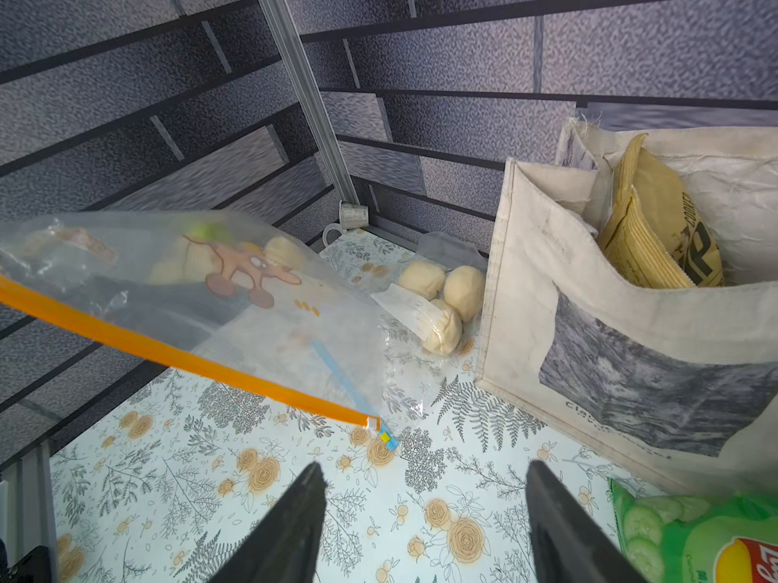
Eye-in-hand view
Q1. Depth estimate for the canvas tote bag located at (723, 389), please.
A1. 24.8 cm

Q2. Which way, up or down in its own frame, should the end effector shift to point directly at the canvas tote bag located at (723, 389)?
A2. down

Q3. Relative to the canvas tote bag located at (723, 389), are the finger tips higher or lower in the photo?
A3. lower

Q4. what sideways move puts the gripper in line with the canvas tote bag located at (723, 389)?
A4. 22.7 cm to the right

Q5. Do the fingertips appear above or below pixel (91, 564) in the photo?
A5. above

